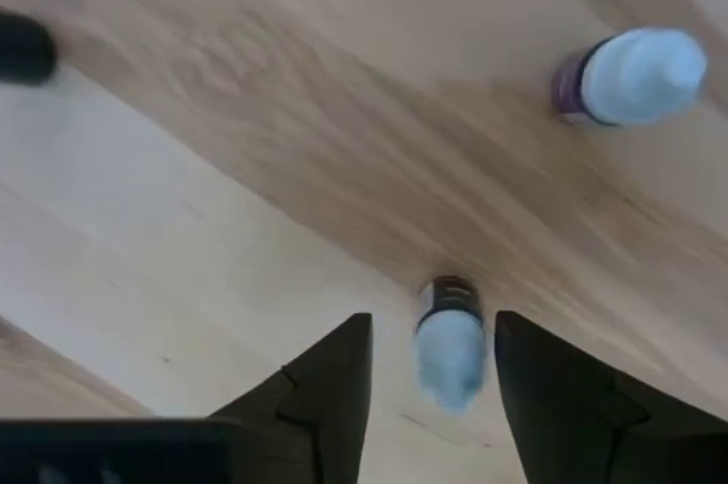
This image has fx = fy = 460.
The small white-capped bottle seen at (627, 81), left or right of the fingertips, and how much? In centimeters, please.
3.0 to the right
